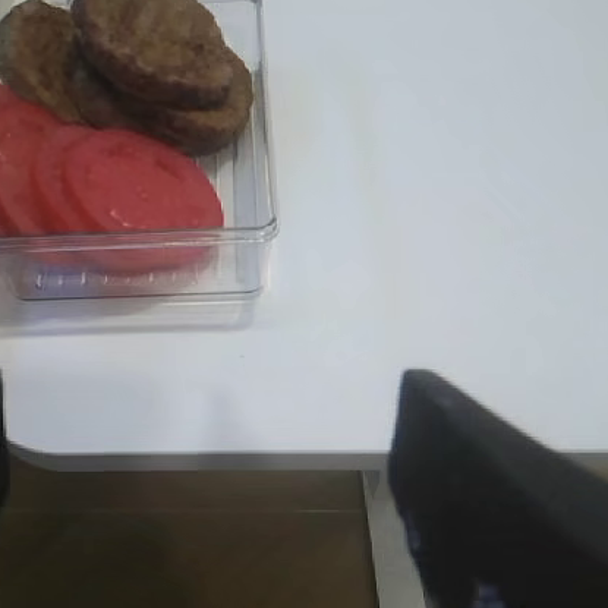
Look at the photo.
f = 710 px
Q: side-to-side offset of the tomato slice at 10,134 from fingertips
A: left 8.5 centimeters
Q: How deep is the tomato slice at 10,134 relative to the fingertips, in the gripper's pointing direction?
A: roughly 22.3 centimeters
